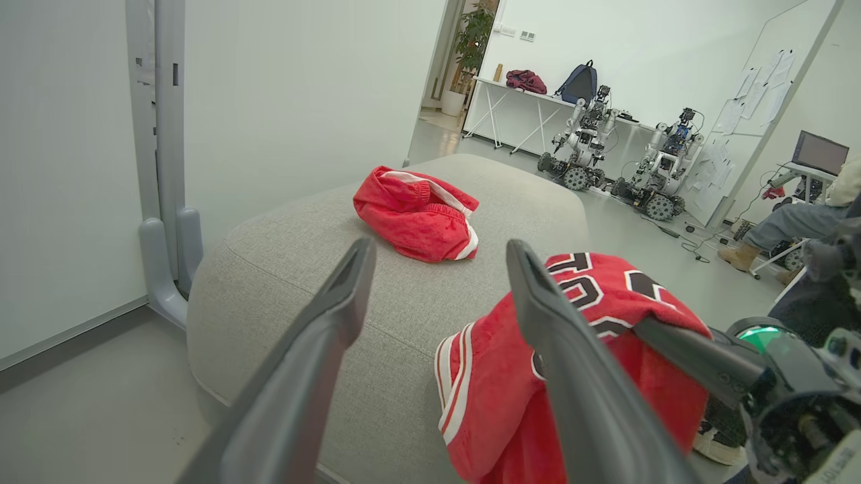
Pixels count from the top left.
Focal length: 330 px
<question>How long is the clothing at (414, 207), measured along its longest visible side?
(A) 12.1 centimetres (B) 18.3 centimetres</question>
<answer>(B)</answer>
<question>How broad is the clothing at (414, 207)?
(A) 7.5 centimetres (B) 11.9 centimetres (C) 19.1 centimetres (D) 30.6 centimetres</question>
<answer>(B)</answer>
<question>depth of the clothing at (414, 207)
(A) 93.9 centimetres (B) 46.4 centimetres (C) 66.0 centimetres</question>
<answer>(B)</answer>
